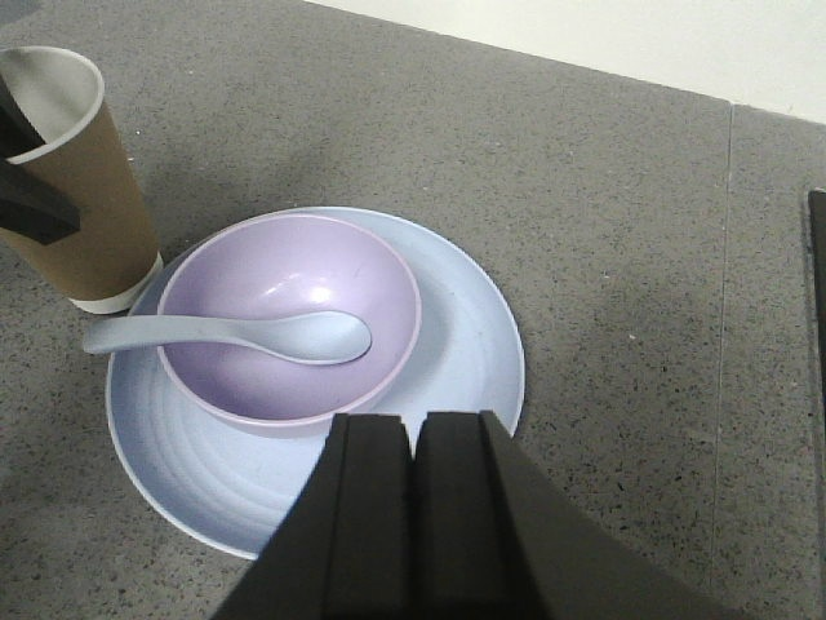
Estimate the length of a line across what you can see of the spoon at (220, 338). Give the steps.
Actual size ≈ 14.9 cm
Opposite edges: (84, 338), (371, 338)
Size in the image = 371 − 84 = 287 px
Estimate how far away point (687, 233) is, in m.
0.47
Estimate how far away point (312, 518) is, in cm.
8.4
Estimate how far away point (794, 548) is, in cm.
33.1
